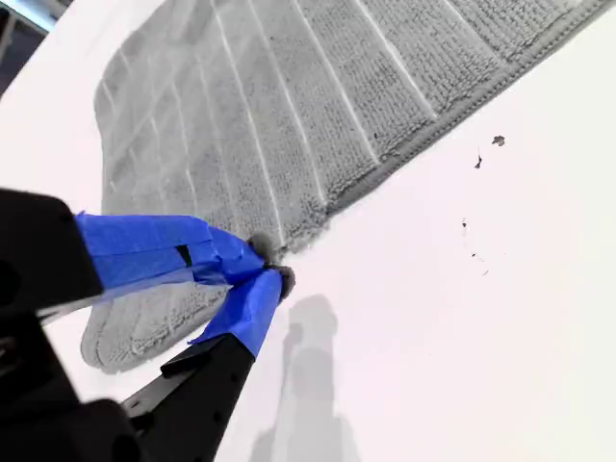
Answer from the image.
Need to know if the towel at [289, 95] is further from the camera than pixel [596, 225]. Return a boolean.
True
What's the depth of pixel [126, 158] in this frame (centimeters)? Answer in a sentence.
From the viewpoint of this photo, pixel [126, 158] is 24.3 cm away.
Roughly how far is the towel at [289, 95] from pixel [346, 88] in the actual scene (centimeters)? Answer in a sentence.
Taking depth into account, the towel at [289, 95] and pixel [346, 88] are 2.7 cm apart.
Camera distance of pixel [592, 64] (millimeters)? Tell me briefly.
The camera sees pixel [592, 64] at a depth of 102 mm.
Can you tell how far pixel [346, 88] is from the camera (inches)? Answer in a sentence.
Seen from the camera, pixel [346, 88] lies at a depth of 5.8 in.
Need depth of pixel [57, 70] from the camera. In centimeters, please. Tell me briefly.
In camera coordinates, pixel [57, 70] has a depth of 40.6 cm.
